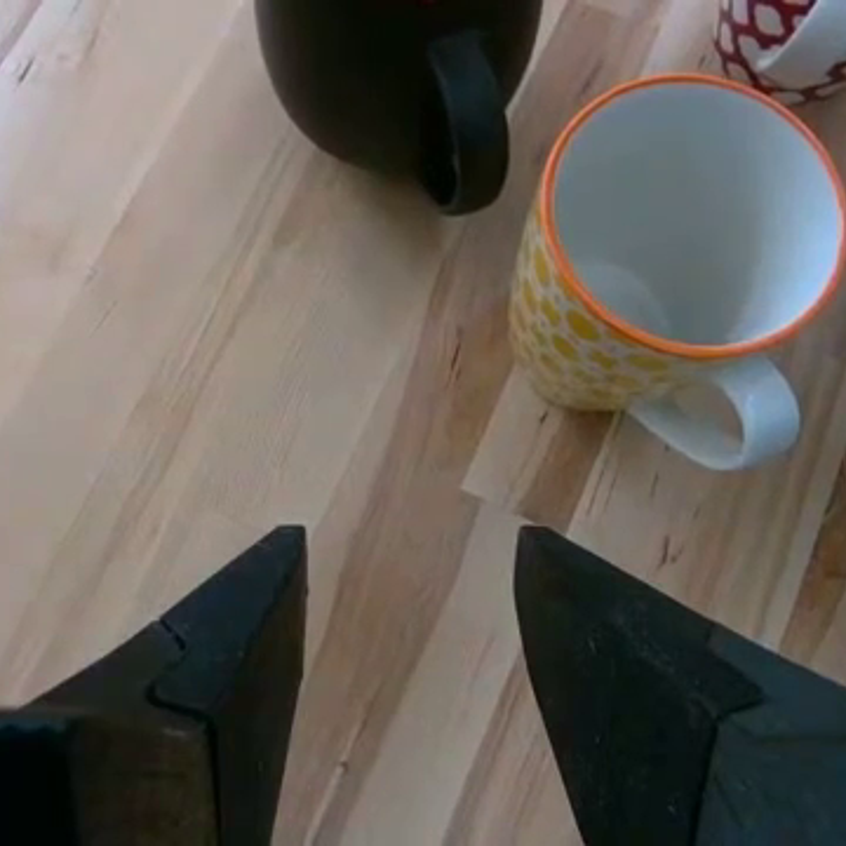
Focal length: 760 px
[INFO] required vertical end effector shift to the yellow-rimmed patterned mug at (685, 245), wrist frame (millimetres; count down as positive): -25
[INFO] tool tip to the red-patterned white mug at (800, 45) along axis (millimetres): 193
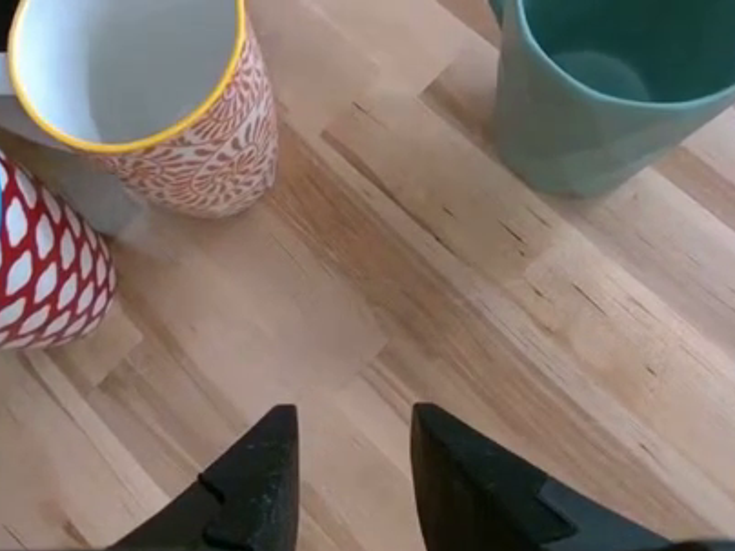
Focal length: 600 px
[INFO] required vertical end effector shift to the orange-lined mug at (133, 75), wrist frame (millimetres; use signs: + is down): -68
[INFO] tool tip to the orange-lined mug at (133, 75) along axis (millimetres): 163
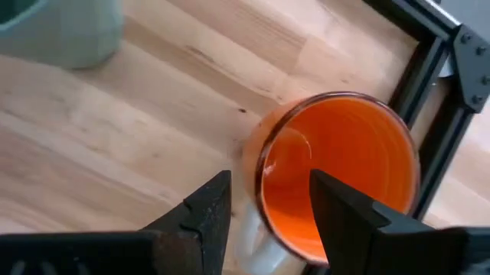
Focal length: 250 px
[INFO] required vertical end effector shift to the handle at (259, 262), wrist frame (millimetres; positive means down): 130
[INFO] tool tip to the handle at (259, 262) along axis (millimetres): 76
